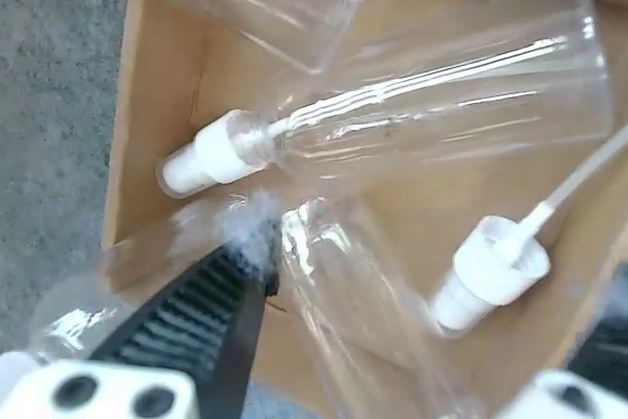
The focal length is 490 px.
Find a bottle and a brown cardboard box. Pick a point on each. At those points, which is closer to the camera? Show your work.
Bottle: at (505, 75), depth ≈ 14.9 cm
Brown cardboard box: at (189, 69), depth ≈ 18.2 cm
Comparison: 14.9 < 18.2
Answer: bottle
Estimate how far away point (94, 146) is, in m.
0.22
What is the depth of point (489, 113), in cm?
15.3
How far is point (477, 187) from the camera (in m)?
0.16
